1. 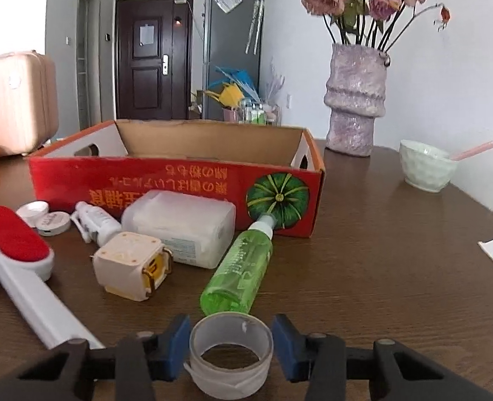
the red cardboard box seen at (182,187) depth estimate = 30.3 centimetres
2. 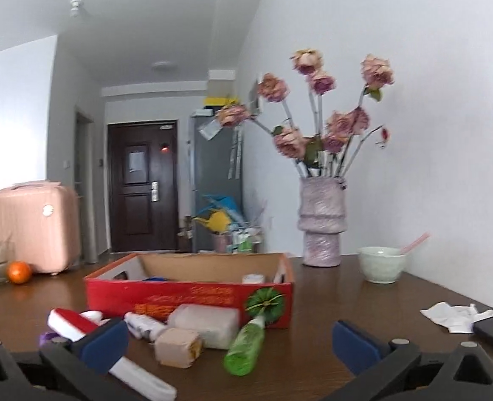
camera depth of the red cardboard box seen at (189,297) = 44.2 centimetres
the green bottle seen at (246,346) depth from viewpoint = 32.9 centimetres
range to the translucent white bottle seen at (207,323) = 38.1 centimetres
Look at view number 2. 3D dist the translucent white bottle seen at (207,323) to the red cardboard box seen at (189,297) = 7.2 centimetres
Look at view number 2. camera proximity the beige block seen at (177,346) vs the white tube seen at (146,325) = The beige block
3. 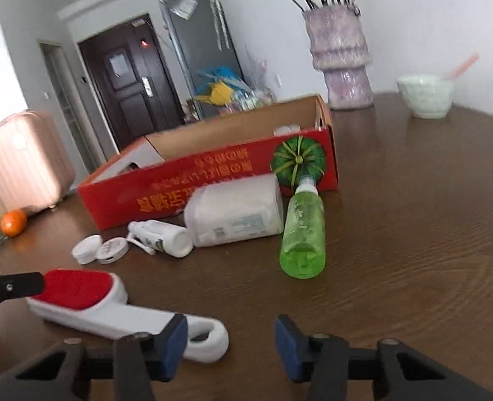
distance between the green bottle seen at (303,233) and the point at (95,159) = 432.7 centimetres
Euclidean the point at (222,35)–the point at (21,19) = 224.7 centimetres
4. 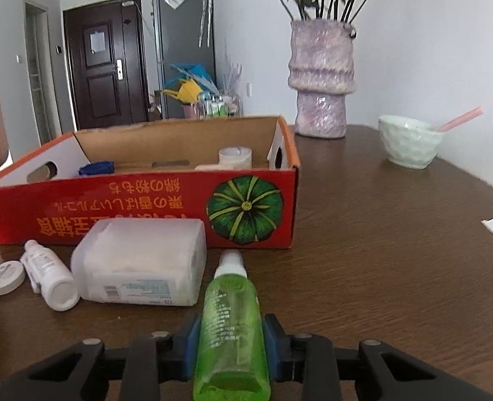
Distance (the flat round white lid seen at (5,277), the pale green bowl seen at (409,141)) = 54.2 centimetres
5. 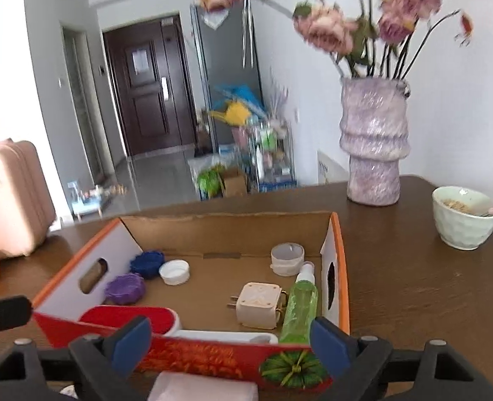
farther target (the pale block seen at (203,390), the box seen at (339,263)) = The box
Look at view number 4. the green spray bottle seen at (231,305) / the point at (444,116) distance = 60.9 centimetres
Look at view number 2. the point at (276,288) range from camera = 43.6 centimetres
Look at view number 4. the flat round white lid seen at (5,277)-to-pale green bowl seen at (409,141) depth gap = 22.9 centimetres
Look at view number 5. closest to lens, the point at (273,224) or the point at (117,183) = The point at (273,224)
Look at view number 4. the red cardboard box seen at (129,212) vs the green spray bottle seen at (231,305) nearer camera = The green spray bottle
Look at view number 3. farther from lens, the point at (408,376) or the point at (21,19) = The point at (21,19)
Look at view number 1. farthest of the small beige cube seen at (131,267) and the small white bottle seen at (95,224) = The small white bottle
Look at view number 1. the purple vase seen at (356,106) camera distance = 61.5 centimetres
